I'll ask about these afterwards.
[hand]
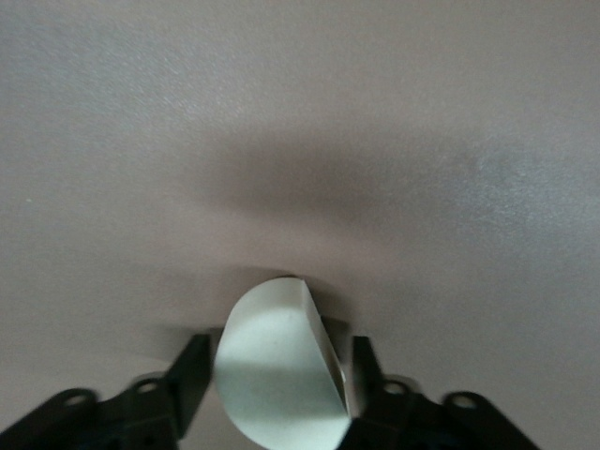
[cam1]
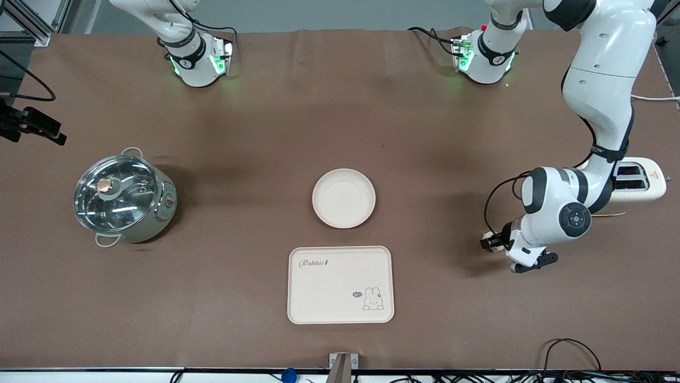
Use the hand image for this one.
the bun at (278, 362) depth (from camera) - 123 mm
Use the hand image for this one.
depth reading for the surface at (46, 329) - 152 mm
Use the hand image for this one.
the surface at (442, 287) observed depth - 154 mm
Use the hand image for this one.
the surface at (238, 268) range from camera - 149 mm
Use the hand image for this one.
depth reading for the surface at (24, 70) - 128 mm
